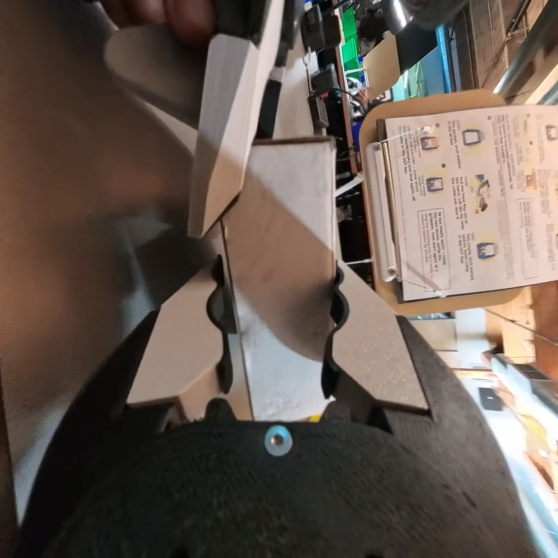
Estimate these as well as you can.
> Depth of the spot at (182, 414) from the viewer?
about 6.4 cm
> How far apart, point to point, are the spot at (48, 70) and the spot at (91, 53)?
about 3.3 cm
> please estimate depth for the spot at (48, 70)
about 11.4 cm
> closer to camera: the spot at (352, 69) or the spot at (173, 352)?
the spot at (173, 352)
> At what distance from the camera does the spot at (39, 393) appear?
about 9.8 cm
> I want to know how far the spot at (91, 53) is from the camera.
about 13.3 cm
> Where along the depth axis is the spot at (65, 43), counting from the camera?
about 12.2 cm
